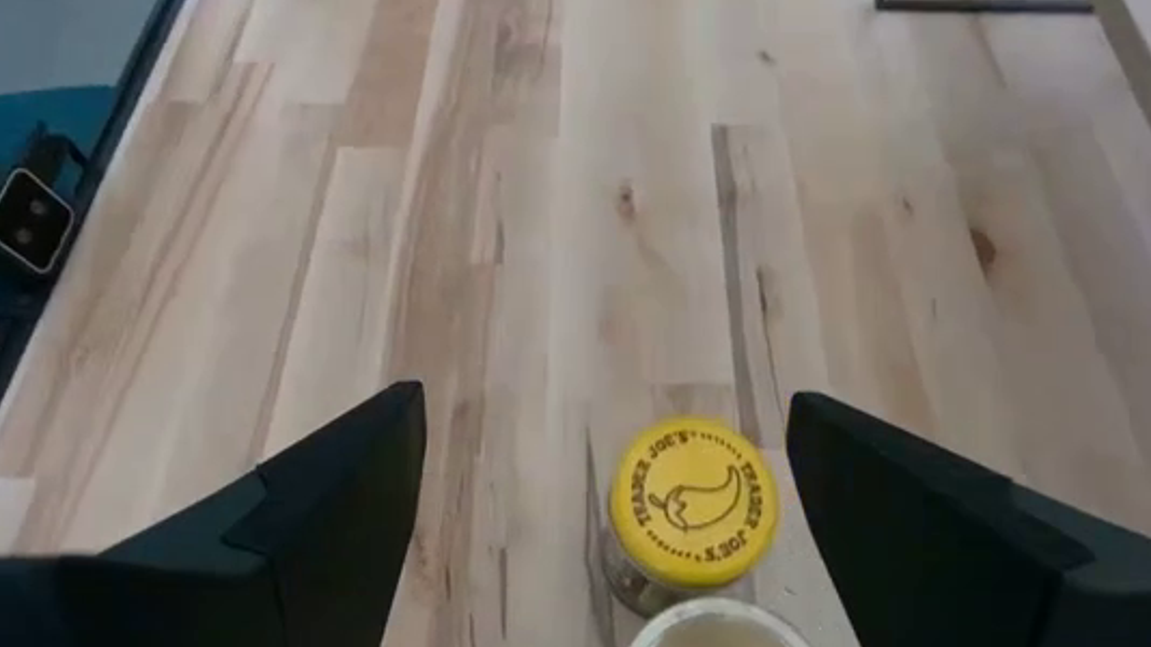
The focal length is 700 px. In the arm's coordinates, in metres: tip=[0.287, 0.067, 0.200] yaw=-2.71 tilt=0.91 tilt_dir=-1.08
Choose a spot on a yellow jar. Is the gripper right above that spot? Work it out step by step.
Yellow jar: pixel (695, 490)
Where the gripper would land: (609, 611)
Error right in the image ≈ 0.025 m
Error up in the image ≈ 0.017 m
Image right, in the arm's axes = (cos(yaw), sin(yaw)) = (cos(-2.71), sin(-2.71)) = (-0.908, -0.418)
Image up, in the arm's axes = (-sin(yaw), cos(yaw)) = (0.418, -0.908)
Move = error right * image right + error up * image up = 0.025 * (-0.908, -0.418) + 0.017 * (0.418, -0.908) = (-0.016, -0.026) m
New position = tip + move = (0.287, 0.067) + (-0.016, -0.026) = (0.271, 0.041) m
Distance to move = sqrt((-0.016)^2 + (-0.026)^2) = 0.031 m
Lined up (within 0.02 m)? 0.031 >= 0.02, so no
